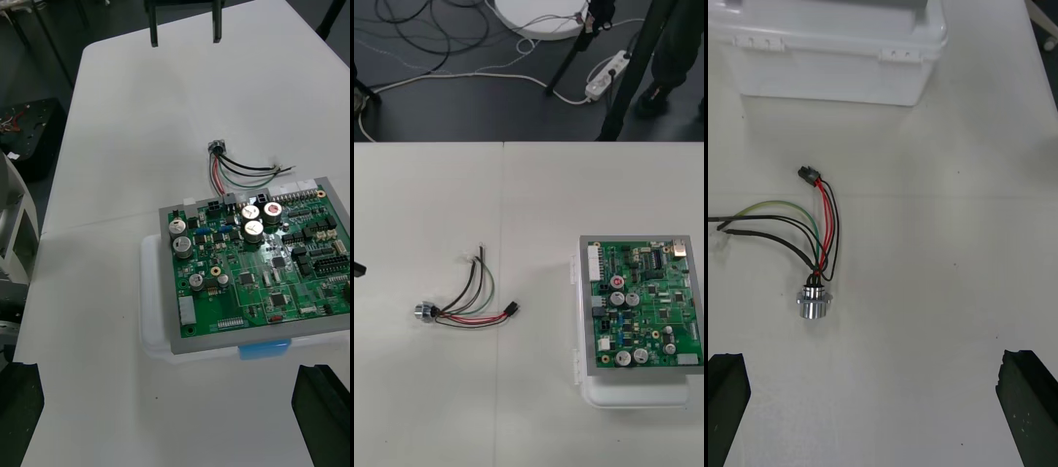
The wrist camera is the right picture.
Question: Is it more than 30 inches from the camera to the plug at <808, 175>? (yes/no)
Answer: No

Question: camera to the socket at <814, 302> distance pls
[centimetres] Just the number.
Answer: 28

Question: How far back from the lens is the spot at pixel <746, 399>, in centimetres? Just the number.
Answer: 10

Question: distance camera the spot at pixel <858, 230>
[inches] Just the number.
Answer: 13

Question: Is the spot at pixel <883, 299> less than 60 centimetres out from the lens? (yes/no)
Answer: Yes

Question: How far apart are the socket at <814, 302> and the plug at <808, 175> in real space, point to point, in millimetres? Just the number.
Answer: 144

